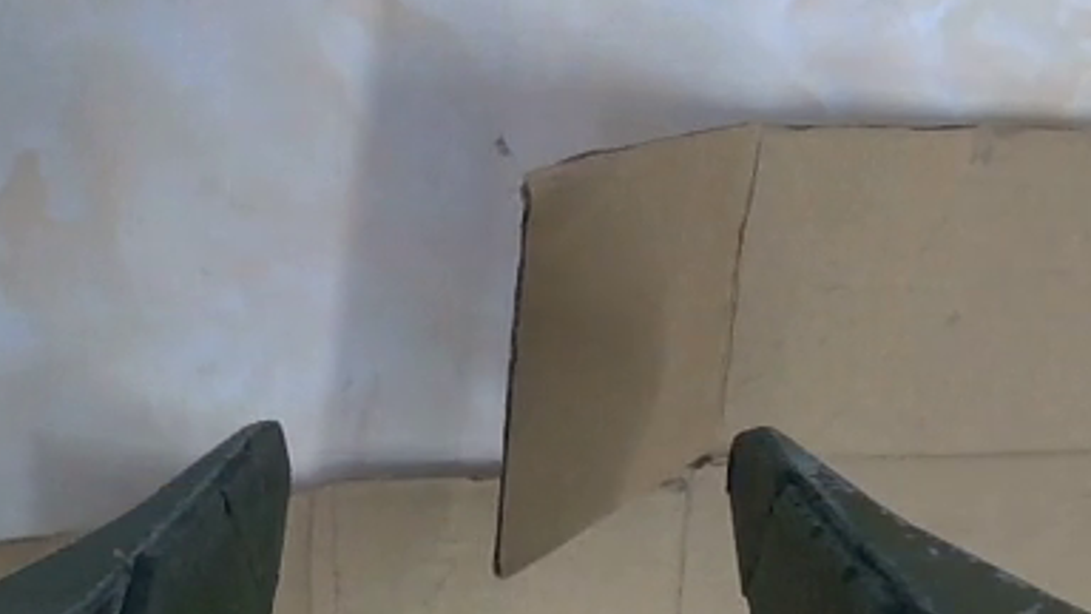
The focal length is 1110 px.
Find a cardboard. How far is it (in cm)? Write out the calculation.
Position in the image: (870, 291)
Edge pixels: (923, 133), (965, 457)
Apparent size = sqrt((965 - 923)**2 + (457 - 133)**2) = 327 px
Real size ~ 6.0 cm
Distance from the camera = focal length * real size / apparent size = 1110 * 6.0 / 327 = 20.4 cm
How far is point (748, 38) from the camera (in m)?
0.182
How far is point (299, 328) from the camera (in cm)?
17.8
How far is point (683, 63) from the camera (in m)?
0.180
